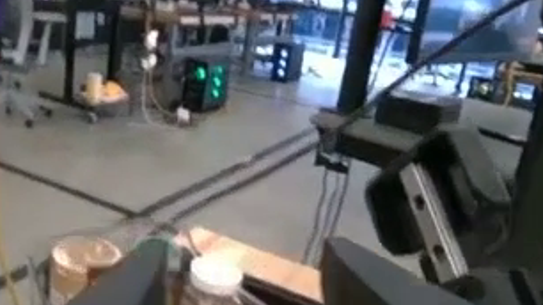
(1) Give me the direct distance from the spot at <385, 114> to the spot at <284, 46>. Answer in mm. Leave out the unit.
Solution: 4833
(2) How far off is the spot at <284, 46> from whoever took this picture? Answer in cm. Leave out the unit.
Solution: 574.3
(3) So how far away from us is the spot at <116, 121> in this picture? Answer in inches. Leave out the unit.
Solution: 171.1
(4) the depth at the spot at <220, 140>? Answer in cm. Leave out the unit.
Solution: 426.6
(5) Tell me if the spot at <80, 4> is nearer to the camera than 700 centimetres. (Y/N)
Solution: Y
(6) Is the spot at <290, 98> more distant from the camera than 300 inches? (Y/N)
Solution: N
